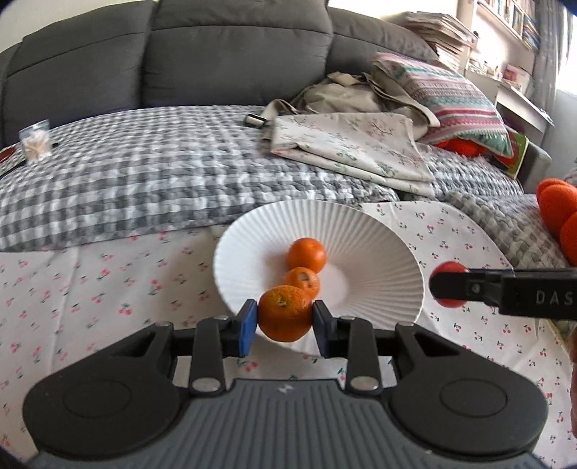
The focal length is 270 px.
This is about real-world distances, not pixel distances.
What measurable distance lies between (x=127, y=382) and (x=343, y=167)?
16.30 inches

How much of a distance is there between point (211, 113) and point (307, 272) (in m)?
0.567

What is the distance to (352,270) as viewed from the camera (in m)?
0.306

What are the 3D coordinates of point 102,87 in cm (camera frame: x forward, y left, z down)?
(57.2, 55.3, -46.9)

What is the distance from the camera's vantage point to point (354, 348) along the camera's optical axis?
79 millimetres

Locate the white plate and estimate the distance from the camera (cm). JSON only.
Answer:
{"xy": [378, 234], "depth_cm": 31.9}

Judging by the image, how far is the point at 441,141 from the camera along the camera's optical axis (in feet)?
2.024

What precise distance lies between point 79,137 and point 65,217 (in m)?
0.325

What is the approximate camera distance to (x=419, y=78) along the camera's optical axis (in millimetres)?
547

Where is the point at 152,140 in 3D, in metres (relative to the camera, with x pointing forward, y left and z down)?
(0.417, 0.237, -0.182)

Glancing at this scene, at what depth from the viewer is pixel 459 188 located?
0.491 meters

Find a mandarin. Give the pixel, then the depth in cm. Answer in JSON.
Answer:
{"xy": [285, 313], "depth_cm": 14.0}

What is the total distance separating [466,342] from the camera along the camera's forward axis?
0.240 m

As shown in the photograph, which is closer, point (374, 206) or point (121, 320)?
point (121, 320)

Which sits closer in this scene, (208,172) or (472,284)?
(472,284)

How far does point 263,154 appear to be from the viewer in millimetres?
410

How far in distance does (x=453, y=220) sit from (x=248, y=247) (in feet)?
1.122

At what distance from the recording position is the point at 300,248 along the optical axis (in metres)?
0.280
